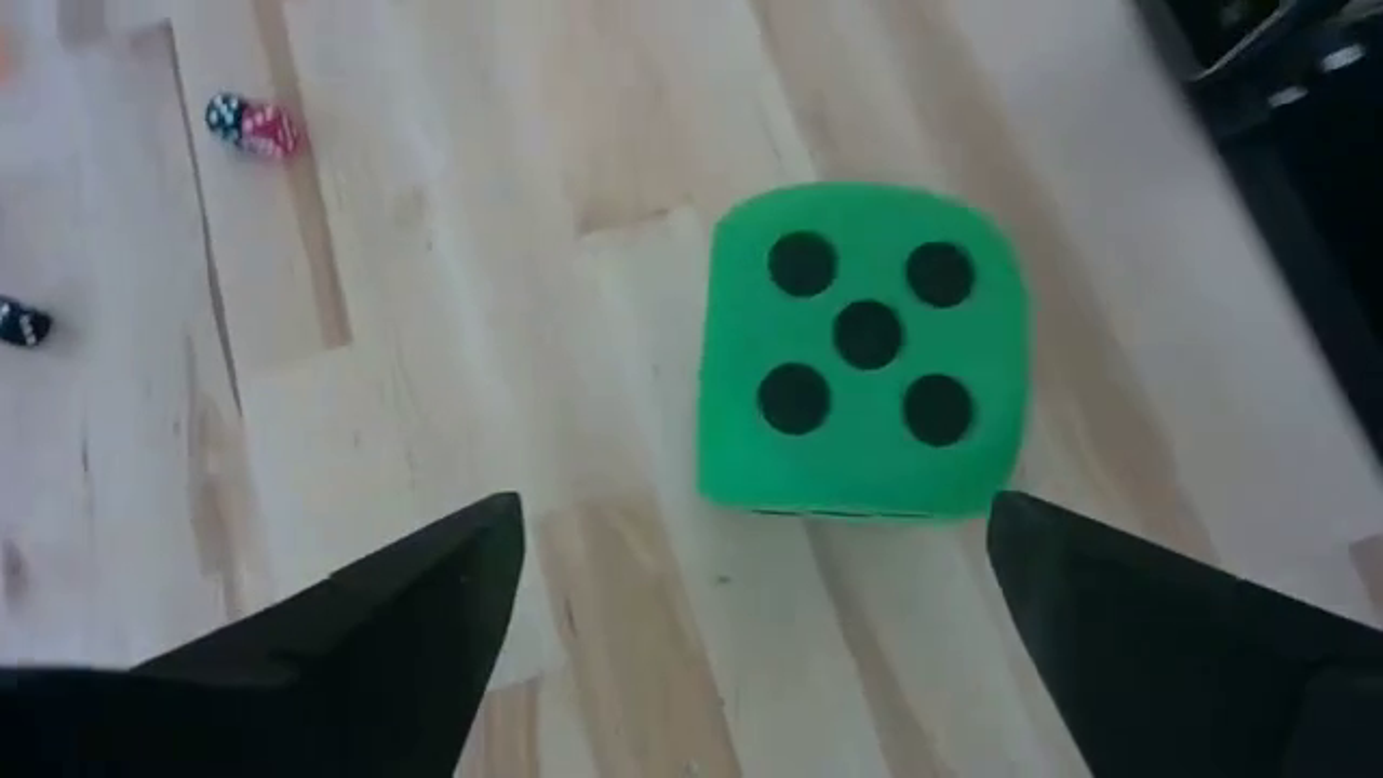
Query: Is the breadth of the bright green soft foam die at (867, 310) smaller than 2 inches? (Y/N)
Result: N.
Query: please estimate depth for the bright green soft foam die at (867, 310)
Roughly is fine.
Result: Close to 16 centimetres.
